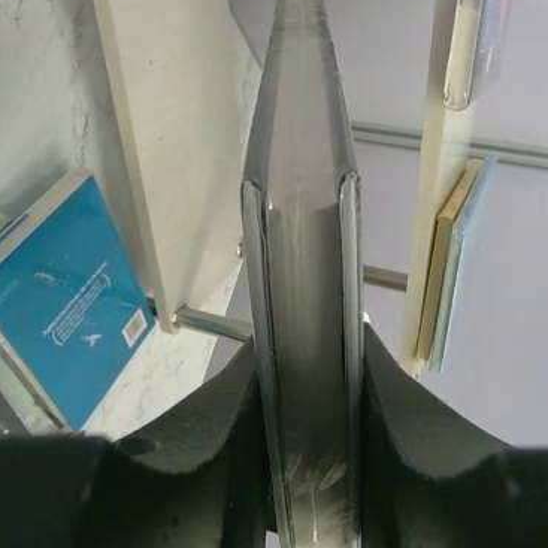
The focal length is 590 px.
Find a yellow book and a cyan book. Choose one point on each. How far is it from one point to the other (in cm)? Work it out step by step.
Yellow book: pixel (450, 211), depth: about 50.4 cm
Cyan book: pixel (51, 291), depth: about 50.9 cm
Offset across the image: about 35.4 cm
Depth offset = 50.9 - 50.4 = 0.5 cm
Straight-line distance = sqrt(offset across the image^2 + depth offset^2) = sqrt(35.4^2 + 0.5^2) = 35.4 cm
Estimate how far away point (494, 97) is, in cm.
85.4
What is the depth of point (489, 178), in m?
0.595
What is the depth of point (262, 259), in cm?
9.4
